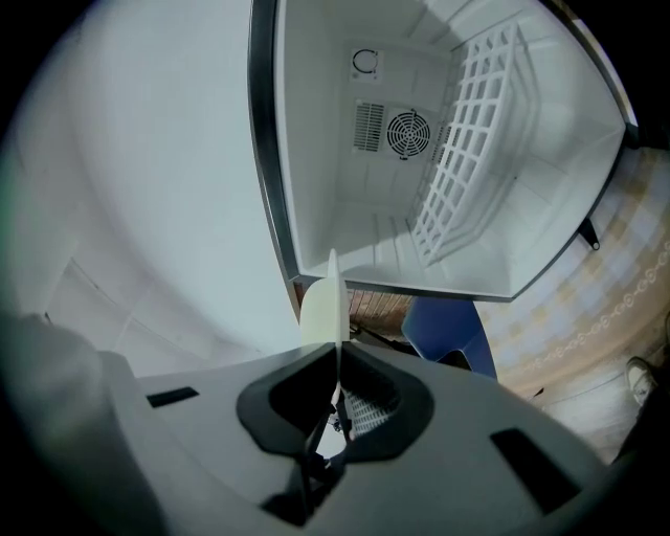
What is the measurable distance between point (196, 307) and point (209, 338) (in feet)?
3.98

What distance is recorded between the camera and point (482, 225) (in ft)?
0.99

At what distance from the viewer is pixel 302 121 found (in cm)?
11.3

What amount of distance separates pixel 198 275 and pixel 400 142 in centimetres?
120.9

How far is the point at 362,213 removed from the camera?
1.086ft

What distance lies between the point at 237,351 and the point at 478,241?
10.255ft

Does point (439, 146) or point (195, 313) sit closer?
point (439, 146)

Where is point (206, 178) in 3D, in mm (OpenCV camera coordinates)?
(-420, -279, 383)

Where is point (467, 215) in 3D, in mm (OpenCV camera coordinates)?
(313, -121, 309)

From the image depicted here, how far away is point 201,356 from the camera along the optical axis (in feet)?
5.89

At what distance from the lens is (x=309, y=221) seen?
0.644 feet

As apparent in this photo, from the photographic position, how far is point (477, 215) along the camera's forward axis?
0.979ft

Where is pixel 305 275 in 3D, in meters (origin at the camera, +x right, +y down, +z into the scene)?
(-0.048, 0.016, 0.230)

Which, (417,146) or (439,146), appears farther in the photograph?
(417,146)

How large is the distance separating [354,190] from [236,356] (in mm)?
2989

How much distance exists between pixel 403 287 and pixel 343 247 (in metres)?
0.11

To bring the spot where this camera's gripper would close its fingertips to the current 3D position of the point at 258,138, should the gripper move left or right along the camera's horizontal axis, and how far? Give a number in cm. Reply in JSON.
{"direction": "left", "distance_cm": 5.7}

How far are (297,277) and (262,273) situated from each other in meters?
0.57

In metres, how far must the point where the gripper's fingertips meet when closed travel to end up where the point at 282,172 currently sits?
0.14

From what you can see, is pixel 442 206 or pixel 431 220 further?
pixel 431 220

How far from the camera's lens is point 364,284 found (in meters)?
0.23

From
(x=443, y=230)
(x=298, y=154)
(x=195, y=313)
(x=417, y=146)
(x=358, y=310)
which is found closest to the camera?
(x=298, y=154)

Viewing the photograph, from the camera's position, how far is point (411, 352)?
1007mm

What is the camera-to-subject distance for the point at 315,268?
228 millimetres

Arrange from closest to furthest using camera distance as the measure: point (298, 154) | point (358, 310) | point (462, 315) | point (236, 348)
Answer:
point (298, 154) < point (462, 315) < point (358, 310) < point (236, 348)

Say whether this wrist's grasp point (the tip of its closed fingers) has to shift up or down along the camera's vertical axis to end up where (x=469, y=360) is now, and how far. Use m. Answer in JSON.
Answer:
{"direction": "down", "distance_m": 0.441}

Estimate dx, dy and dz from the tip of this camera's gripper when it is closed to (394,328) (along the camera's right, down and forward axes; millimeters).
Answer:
(500, 497, 1173)
